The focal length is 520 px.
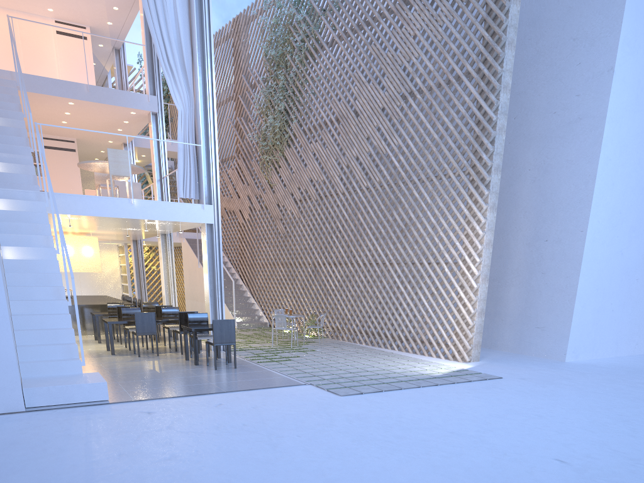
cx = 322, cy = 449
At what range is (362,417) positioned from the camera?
120 inches

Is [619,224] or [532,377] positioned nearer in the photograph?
[532,377]

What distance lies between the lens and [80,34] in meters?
6.60

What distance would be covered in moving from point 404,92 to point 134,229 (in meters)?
3.21

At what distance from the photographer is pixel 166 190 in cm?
640

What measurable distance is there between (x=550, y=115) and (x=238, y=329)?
14.7ft

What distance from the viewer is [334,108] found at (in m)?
5.84

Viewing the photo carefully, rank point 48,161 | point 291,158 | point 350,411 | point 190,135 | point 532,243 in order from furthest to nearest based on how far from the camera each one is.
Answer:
point 48,161, point 291,158, point 532,243, point 190,135, point 350,411

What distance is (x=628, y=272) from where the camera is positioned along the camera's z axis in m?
5.26

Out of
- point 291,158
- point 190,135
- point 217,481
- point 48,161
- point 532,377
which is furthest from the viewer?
point 48,161

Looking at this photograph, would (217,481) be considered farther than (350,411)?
No

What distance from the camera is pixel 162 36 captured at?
451 centimetres

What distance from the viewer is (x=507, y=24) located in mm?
4156

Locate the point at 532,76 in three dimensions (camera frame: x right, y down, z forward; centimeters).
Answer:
(205, -363, 504)

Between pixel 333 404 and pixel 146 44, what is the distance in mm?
5477

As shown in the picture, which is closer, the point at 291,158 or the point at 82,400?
the point at 82,400

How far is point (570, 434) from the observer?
2.78m

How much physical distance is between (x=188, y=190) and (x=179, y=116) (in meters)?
0.61

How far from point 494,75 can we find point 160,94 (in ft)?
12.9

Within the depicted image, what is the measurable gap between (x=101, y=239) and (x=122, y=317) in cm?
346

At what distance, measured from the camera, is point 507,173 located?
5.44 meters

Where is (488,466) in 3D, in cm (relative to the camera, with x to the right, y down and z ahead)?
(74, 7, 230)

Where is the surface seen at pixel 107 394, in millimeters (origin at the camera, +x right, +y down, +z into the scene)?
(-1359, -347, 3273)
